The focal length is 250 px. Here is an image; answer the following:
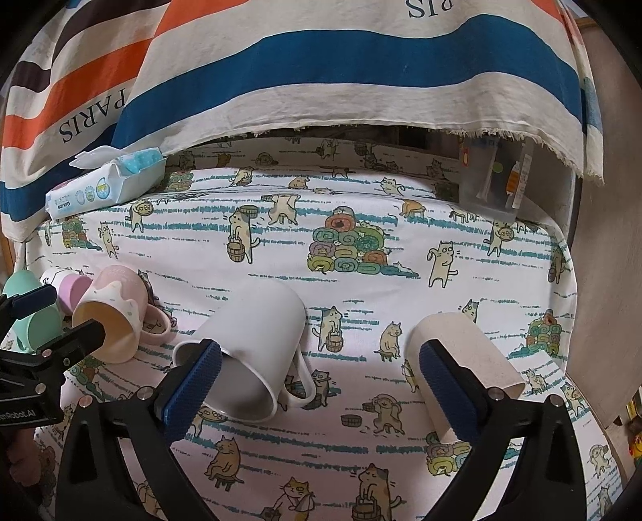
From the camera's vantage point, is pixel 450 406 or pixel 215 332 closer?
pixel 450 406

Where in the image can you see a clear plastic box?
(497, 180)

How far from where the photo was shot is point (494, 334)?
248 millimetres

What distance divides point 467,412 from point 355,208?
18.3 cm

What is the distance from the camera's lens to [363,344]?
0.836 feet

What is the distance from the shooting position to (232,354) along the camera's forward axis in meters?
0.14

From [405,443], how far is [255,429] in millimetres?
119

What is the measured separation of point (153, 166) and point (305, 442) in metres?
0.37

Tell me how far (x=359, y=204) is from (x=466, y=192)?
125mm

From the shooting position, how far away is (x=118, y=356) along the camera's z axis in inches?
7.51

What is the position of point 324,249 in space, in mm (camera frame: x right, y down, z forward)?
(2, -20, 226)

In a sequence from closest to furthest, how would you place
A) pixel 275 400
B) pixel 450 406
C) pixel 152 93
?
pixel 450 406 < pixel 275 400 < pixel 152 93

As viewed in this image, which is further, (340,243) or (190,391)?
(340,243)

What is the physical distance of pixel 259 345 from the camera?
0.537 feet

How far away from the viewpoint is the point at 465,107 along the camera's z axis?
0.517 ft

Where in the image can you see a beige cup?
[461,360]

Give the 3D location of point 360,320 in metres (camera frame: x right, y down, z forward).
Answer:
(0.041, 0.053, 0.256)

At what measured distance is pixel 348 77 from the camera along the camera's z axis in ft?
0.62

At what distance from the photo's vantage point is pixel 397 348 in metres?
0.25
